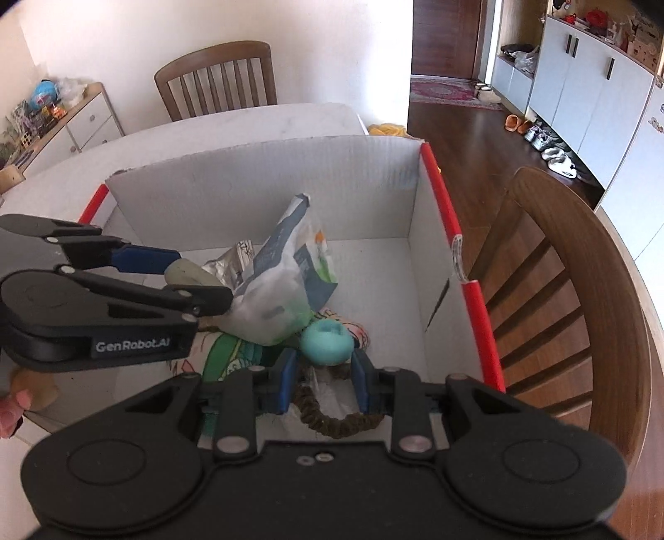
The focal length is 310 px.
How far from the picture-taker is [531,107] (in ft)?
5.291

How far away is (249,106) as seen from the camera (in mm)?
1013

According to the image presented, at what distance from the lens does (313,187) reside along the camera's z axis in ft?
0.770

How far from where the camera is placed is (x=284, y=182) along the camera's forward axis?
0.754ft

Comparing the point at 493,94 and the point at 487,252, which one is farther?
the point at 493,94

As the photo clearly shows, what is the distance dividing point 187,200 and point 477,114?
2393 mm

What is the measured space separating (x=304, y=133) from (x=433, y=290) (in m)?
0.319

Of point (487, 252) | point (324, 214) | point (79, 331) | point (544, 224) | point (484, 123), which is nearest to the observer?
point (79, 331)

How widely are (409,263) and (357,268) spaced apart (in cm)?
4.6

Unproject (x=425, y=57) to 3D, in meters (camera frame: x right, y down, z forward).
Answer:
(0.870, -1.981, 2.070)

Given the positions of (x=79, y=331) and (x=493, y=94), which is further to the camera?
(x=493, y=94)

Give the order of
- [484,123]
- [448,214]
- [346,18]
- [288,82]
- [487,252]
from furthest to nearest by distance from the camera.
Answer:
[484,123]
[288,82]
[346,18]
[487,252]
[448,214]

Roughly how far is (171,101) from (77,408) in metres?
1.143

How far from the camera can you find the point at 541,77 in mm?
1358

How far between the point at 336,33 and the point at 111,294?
3.800 feet

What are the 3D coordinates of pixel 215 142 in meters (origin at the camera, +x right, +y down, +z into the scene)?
(-0.169, -0.216, 0.416)

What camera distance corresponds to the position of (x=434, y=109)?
1.907 meters

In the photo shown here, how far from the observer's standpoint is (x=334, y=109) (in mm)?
441

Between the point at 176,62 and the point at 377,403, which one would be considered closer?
the point at 377,403

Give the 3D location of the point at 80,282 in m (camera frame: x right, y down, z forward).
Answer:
(-0.103, -0.001, 0.100)

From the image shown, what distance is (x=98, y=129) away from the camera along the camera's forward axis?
886 millimetres

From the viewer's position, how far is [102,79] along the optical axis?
0.826 meters

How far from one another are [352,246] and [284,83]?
3.433ft
